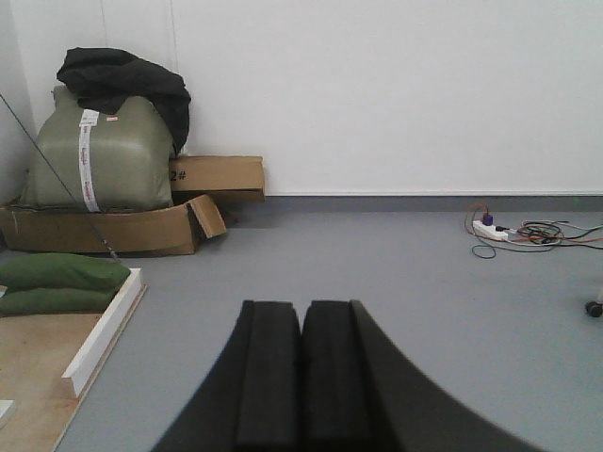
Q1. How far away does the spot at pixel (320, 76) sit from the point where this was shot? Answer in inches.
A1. 96 inches

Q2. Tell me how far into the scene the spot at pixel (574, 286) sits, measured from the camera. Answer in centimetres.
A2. 193 centimetres

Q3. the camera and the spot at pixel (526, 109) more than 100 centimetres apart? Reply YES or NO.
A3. YES

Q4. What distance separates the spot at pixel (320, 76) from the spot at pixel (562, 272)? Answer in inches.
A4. 58 inches

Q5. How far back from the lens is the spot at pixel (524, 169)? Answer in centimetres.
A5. 263 centimetres

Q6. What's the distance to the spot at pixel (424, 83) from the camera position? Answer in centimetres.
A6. 246 centimetres

